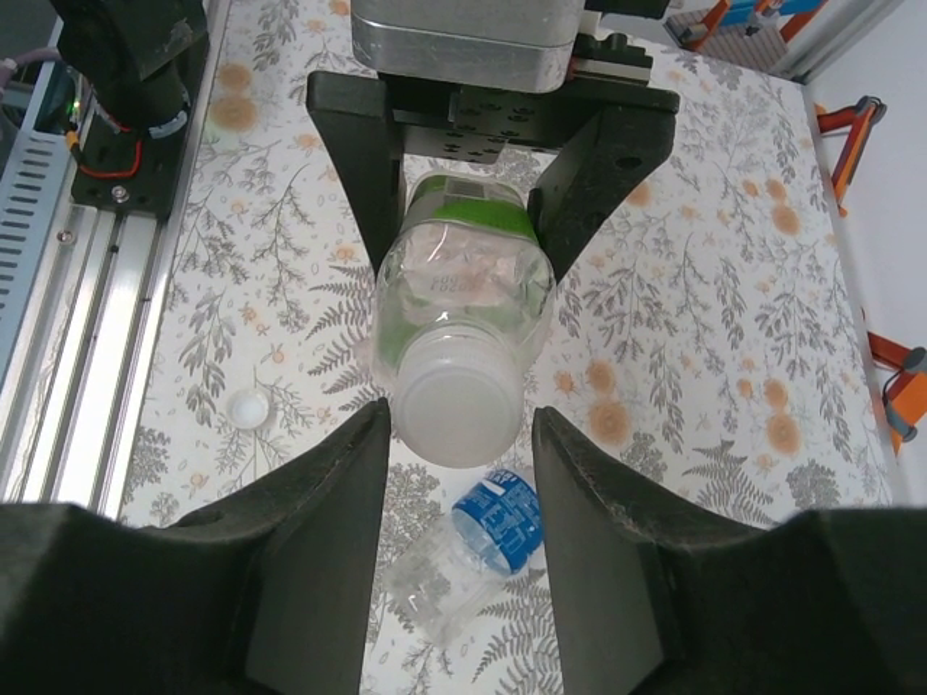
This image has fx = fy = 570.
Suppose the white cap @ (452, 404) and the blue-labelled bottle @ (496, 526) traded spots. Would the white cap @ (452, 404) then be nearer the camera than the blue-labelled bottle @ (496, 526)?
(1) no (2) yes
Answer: 1
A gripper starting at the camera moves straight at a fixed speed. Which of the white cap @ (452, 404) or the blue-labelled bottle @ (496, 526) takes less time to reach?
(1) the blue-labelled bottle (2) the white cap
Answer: 2
